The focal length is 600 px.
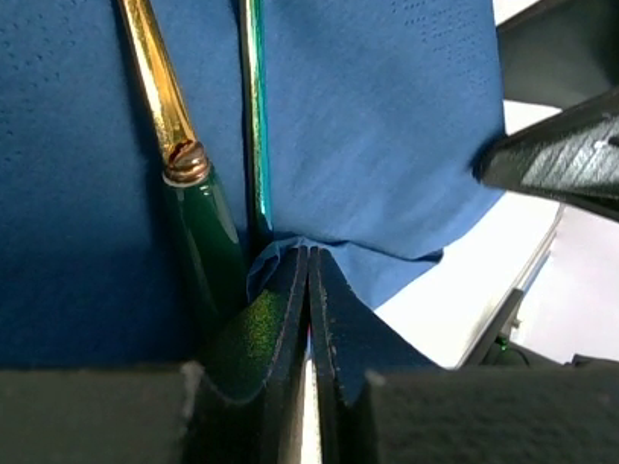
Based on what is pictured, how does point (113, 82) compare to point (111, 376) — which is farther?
point (113, 82)

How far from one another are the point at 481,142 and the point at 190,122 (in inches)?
4.57

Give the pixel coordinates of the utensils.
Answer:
(136, 17)

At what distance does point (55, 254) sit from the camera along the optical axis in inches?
3.68

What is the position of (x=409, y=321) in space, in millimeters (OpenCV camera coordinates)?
(47, 43, 291)

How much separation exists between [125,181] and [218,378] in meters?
0.041

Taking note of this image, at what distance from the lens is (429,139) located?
0.174 meters

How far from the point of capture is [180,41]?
0.315 feet

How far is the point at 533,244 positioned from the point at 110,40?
60.6 centimetres

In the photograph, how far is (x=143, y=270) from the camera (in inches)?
4.36

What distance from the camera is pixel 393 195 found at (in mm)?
178

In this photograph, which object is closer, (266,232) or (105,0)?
(105,0)

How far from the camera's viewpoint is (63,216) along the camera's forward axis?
0.092 metres

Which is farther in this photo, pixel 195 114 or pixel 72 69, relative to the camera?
pixel 195 114

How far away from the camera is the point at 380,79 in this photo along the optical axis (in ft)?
0.475

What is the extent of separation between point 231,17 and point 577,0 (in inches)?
5.32

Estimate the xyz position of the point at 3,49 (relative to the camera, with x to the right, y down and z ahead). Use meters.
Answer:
(-0.040, -0.024, 0.074)

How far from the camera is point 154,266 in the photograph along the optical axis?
4.44 inches
